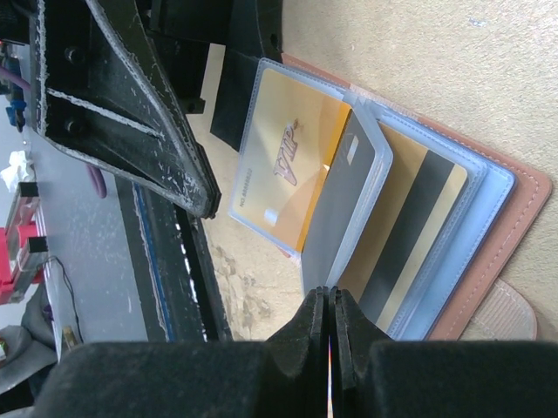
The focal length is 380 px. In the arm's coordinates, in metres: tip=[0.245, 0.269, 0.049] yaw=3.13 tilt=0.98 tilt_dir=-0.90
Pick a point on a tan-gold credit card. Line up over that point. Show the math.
Tan-gold credit card: at (296, 124)
Where the gripper would land: (377, 291)
Error right in the image ≈ -0.048 m
Error up in the image ≈ 0.080 m
Image right, in the arm's axes = (cos(yaw), sin(yaw)) = (cos(3.13), sin(3.13)) = (-1.000, 0.012)
Image up, in the arm's axes = (-sin(yaw), cos(yaw)) = (-0.012, -1.000)
Move = error right × image right + error up × image up = -0.048 × (-1.000, 0.012) + 0.080 × (-0.012, -1.000) = (0.047, -0.081) m
New position = tip + move = (0.245, 0.269) + (0.047, -0.081) = (0.292, 0.188) m
Length of the move = √(0.047² + (-0.081)²) = 0.094 m
Lined up before moving (within 0.02 m)? 0.094 ≥ 0.02, so no
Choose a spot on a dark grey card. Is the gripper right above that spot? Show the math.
Dark grey card: at (337, 202)
Where the gripper would land: (377, 291)
Error right in the image ≈ -0.013 m
Error up in the image ≈ 0.040 m
Image right, in the arm's axes = (cos(yaw), sin(yaw)) = (cos(3.13), sin(3.13)) = (-1.000, 0.012)
Image up, in the arm's axes = (-sin(yaw), cos(yaw)) = (-0.012, -1.000)
Move = error right × image right + error up × image up = -0.013 × (-1.000, 0.012) + 0.040 × (-0.012, -1.000) = (0.013, -0.040) m
New position = tip + move = (0.245, 0.269) + (0.013, -0.040) = (0.258, 0.229) m
Length of the move = √(0.013² + (-0.040)²) = 0.042 m
Lined up (within 0.02 m)? 0.042 ≥ 0.02, so no
